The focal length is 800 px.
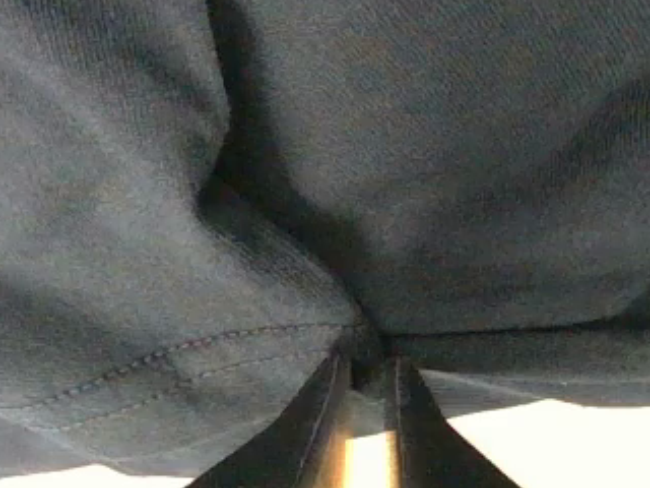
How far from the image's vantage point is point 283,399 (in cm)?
16.4

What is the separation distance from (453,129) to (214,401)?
83 mm

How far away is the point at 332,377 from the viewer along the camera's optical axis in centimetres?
13.1

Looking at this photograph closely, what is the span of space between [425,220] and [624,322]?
0.038 meters

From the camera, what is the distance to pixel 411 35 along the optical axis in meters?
0.102

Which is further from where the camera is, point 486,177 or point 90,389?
point 90,389

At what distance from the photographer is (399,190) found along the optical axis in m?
0.122

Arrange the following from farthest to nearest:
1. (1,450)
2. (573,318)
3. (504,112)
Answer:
(1,450)
(573,318)
(504,112)

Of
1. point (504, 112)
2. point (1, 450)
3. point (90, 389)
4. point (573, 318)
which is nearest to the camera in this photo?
point (504, 112)

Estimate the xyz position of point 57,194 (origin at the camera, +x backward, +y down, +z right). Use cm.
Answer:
(-13.3, -0.8, -4.3)

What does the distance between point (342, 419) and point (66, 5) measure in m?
0.066

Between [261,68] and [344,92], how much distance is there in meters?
0.012

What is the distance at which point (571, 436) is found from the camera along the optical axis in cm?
17.1

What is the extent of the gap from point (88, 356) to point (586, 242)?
3.79 inches

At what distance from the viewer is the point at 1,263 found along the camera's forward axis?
15.0 cm

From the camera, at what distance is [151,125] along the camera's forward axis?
11.5cm

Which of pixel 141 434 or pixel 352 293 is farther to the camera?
pixel 141 434

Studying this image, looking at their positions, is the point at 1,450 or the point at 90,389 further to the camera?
the point at 1,450

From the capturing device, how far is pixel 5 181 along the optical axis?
0.135 m

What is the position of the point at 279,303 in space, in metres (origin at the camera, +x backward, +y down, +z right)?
(-0.138, 0.010, -0.008)

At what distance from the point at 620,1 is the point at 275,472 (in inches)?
2.69

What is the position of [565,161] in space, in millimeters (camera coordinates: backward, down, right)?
(-111, -12, 34)

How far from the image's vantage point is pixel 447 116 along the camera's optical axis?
0.110 m
